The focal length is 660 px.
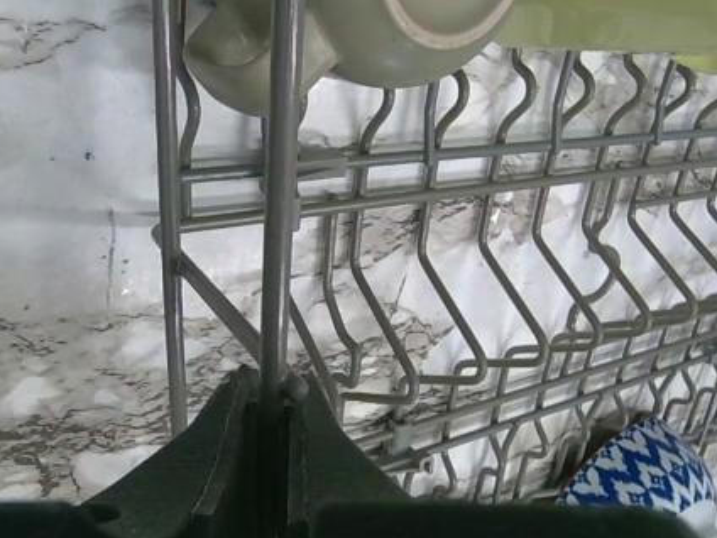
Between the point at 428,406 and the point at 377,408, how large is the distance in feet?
0.093

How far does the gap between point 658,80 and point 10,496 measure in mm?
285

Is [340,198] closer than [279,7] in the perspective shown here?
No

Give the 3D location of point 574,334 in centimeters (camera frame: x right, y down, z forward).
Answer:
(10.1, 3.1, 32.1)

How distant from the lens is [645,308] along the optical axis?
342 millimetres

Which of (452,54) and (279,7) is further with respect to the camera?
(452,54)

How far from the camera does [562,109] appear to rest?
0.254 m

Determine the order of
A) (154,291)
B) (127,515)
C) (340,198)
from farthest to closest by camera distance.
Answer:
(340,198) → (154,291) → (127,515)

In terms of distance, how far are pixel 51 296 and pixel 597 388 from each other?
0.916 ft

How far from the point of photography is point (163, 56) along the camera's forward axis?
164 mm

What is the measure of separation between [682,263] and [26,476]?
12.34 inches

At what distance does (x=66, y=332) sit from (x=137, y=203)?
43mm

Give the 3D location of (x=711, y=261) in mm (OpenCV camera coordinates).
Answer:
(184, -3, 362)

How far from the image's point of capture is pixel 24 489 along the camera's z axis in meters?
0.196

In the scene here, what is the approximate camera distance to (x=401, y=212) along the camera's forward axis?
23.6cm

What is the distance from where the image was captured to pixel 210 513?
0.227 feet

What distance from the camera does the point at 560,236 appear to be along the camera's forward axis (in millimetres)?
288

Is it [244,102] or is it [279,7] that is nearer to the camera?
[279,7]

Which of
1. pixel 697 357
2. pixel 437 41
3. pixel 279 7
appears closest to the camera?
pixel 279 7

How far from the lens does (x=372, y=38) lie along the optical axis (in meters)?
0.131

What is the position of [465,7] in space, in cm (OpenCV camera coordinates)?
(2.1, -5.2, 13.6)

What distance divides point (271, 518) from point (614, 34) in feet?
0.438

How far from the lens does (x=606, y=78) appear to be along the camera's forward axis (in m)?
0.263
